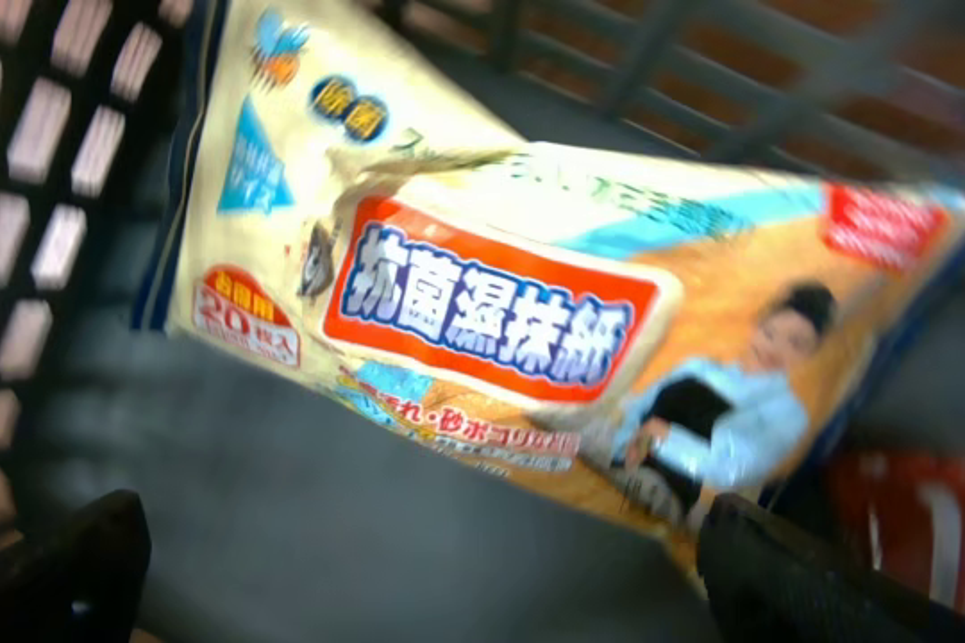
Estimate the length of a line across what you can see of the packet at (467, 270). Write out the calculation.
Real size ≈ 20.2 cm
Edges: (191, 185), (852, 389)
Size in the image = √((852 - 191)² + (389 - 185)²) = 692 px
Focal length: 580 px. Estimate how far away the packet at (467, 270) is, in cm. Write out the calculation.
Depth = focal length × real size / size in the image = 580 × 20.2 / 692 = 16.9 cm
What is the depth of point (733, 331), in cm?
15.6
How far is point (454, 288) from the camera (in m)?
0.159
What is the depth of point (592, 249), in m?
0.152
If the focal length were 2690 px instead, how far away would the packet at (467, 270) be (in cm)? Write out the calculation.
Depth = focal length × real size / size in the image = 2690 × 20.2 / 692 = 78.5 cm
